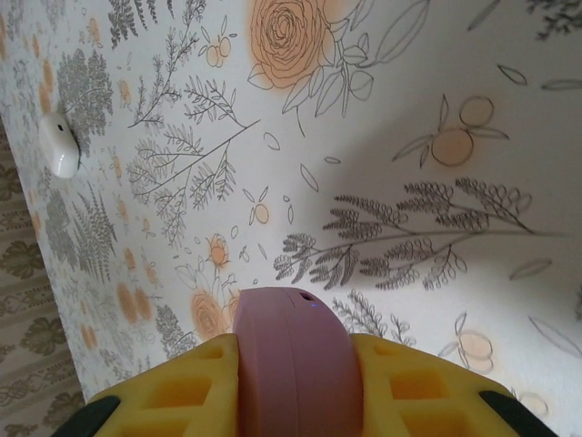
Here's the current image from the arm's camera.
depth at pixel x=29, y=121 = 45 cm.
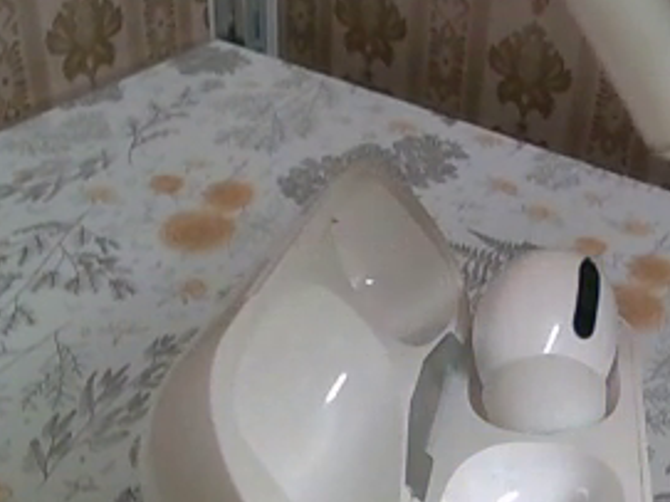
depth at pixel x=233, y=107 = 68 cm.
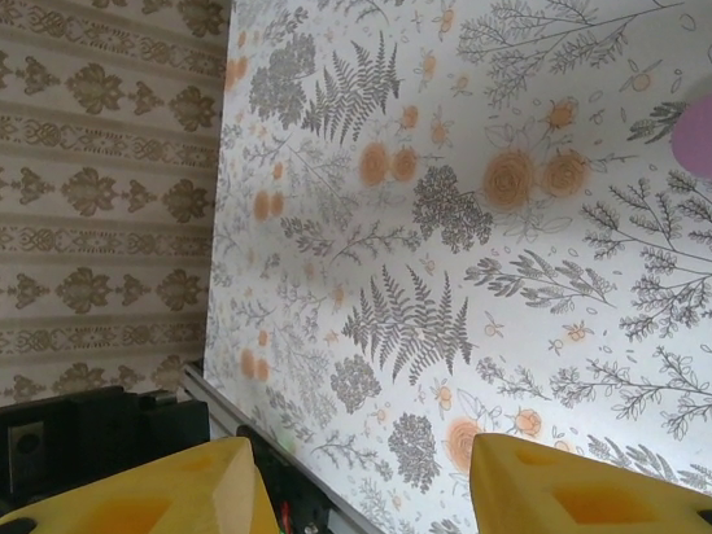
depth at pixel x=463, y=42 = 38 cm.
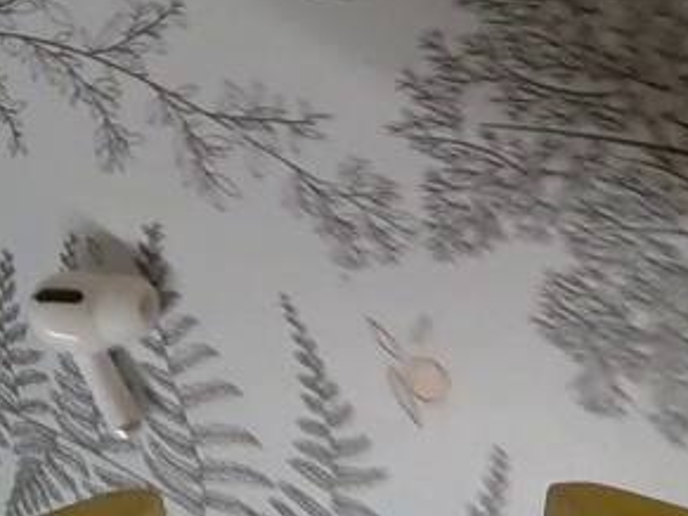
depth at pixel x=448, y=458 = 15 cm.
